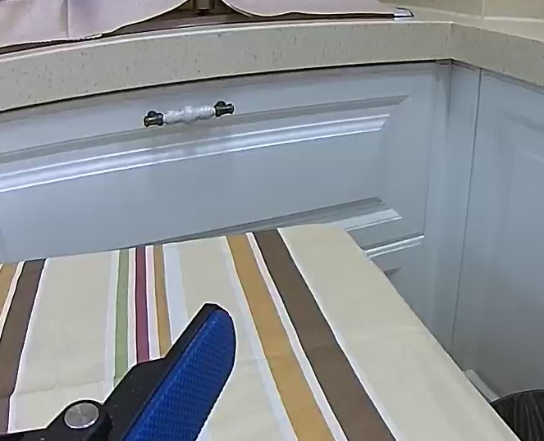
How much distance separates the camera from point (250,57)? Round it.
62 cm
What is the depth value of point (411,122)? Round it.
76 cm
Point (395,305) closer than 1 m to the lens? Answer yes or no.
yes
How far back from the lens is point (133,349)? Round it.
42 cm
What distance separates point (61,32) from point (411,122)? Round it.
54 cm
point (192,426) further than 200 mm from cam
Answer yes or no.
no
